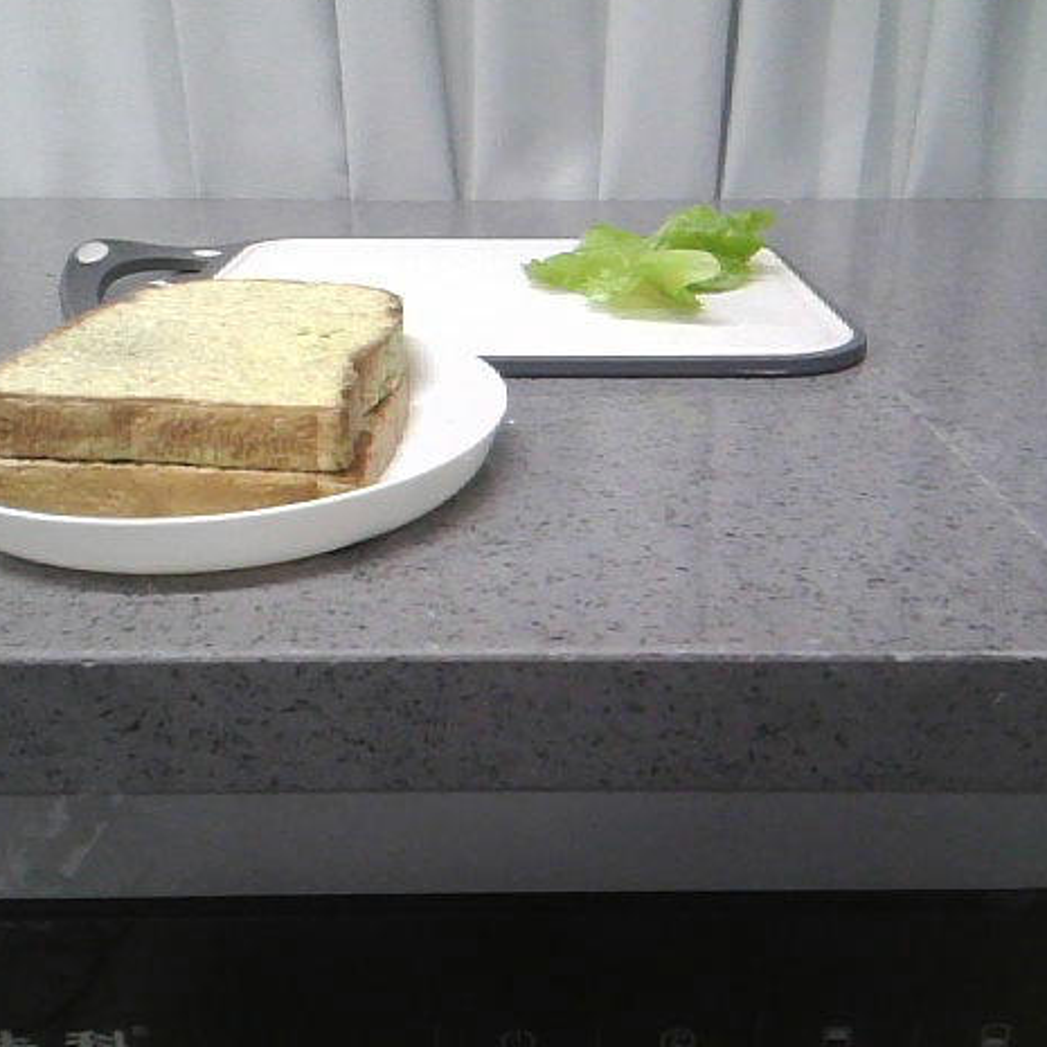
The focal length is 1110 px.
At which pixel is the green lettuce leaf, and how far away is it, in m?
(667, 269), 0.484 m
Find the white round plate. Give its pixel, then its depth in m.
(455, 408), 0.398 m
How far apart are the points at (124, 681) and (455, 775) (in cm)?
8.2
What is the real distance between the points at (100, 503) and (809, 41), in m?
0.698
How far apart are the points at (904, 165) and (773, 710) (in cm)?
70.7
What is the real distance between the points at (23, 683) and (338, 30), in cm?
66.4
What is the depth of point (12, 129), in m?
0.843
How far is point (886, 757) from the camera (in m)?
0.270
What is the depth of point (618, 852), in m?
0.307
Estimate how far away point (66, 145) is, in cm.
84.4
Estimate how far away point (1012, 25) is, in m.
0.842
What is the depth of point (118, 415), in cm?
30.0
